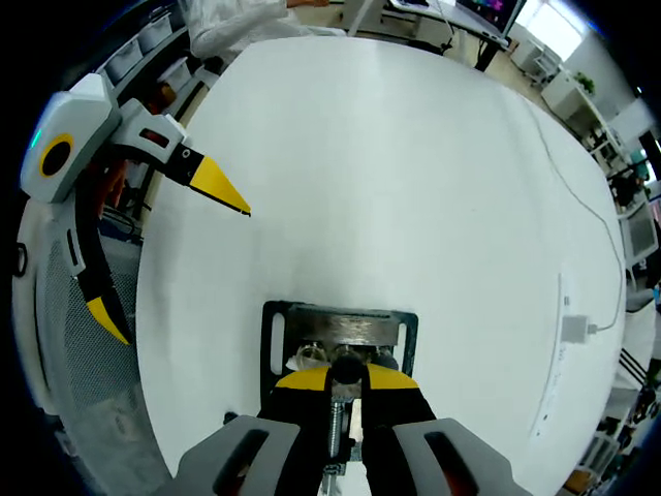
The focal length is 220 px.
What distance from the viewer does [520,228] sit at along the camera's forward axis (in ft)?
0.69

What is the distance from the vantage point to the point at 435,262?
19.7 cm

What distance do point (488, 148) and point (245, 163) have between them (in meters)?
0.32

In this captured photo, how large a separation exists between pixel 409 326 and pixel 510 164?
0.28m

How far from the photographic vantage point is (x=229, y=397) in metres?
0.17

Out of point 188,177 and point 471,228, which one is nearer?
point 188,177

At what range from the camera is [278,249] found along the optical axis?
19.2 centimetres

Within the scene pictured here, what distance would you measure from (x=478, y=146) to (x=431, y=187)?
0.404ft

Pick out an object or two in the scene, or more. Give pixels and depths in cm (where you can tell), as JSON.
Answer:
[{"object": "vise", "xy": [342, 327], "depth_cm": 14.2}, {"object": "glass vial", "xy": [309, 358]}, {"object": "dark rubber stopper", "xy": [347, 367], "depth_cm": 11.5}]

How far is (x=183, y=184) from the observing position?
0.10 m

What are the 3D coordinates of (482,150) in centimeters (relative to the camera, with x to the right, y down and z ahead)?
(19.3, -15.4, 22.5)

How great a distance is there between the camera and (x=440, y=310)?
7.51 inches

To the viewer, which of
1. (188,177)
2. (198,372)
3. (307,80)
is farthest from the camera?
(307,80)

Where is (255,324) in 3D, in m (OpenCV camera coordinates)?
(-0.077, 0.056, 0.181)

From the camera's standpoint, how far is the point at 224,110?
218 millimetres

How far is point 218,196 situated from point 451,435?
15.6cm

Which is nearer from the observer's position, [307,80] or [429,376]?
[429,376]

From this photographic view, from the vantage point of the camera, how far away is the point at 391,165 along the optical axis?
21.1cm
